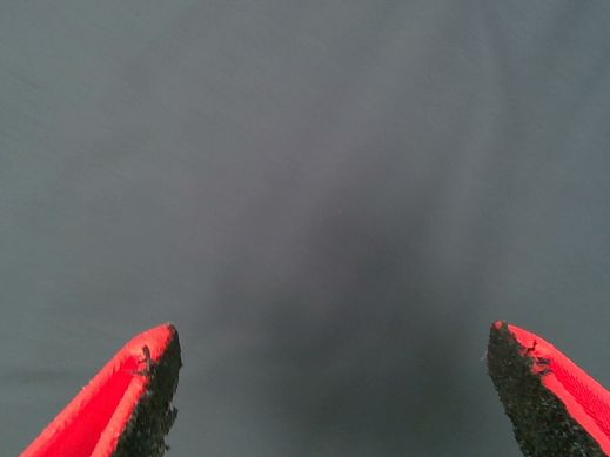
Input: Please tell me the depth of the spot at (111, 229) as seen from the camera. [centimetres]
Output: It's roughly 17.7 cm from the lens.
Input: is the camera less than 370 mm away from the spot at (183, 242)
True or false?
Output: true
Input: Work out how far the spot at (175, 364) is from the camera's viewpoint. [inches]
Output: 3.5 in from the camera.
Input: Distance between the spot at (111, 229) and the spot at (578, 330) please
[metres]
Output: That's roughly 0.207 m.
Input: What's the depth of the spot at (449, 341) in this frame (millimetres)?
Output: Its depth is about 199 mm.
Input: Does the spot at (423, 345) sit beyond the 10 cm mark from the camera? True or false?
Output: true
